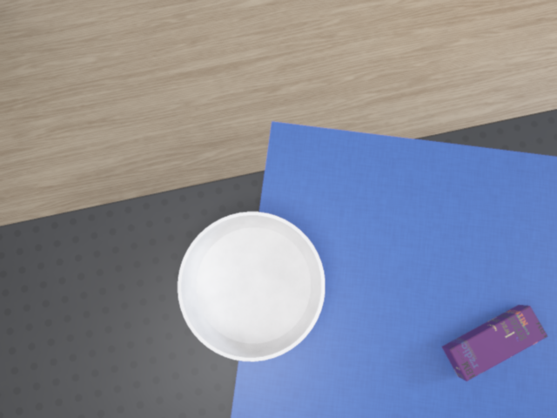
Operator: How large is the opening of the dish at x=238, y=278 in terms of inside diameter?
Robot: Approximately 5 inches
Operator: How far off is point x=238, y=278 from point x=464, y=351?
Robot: Approximately 8 inches
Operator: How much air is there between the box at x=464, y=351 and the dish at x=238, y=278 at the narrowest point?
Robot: Approximately 5 inches
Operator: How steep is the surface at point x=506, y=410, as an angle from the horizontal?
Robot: Approximately 0°
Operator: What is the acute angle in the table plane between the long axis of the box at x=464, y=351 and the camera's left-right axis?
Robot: Approximately 27°
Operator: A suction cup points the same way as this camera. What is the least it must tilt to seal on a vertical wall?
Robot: Approximately 81°
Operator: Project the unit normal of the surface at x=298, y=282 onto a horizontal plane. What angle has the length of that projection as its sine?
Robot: Approximately 0°
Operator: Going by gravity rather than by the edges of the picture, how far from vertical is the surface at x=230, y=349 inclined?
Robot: Approximately 7°
